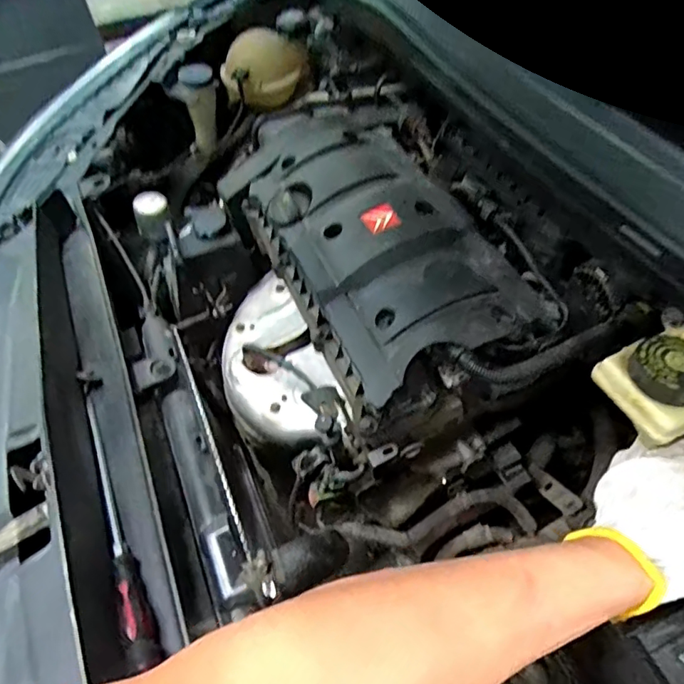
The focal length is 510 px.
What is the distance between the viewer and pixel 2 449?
1.849ft

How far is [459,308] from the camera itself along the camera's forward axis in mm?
507

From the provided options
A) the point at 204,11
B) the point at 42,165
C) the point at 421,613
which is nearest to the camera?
the point at 421,613

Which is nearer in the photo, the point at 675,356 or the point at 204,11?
the point at 675,356

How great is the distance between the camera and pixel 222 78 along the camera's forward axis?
3.076 feet

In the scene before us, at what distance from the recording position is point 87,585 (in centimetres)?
39.3

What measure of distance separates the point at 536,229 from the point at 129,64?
78.4 centimetres

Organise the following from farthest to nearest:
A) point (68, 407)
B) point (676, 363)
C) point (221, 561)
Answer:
1. point (68, 407)
2. point (221, 561)
3. point (676, 363)

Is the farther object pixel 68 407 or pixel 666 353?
pixel 68 407

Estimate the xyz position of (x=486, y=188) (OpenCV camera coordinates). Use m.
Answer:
(0.171, -0.182, 0.609)

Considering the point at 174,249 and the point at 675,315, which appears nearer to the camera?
the point at 675,315

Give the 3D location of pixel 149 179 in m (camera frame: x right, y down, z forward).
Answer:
(-0.355, -0.300, 0.948)

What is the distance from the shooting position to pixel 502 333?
18.99 inches

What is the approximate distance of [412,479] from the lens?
605 mm

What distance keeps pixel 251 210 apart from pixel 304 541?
447 millimetres

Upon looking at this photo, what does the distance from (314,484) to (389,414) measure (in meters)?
0.124

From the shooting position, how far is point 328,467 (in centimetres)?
54.7

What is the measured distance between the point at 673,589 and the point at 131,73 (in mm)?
1044

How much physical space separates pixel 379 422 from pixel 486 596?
23.6cm

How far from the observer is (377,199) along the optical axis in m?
0.593

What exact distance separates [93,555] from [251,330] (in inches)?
14.54

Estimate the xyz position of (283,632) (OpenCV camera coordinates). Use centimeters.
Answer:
(-2.9, 14.2, 25.2)

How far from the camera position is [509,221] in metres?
0.587
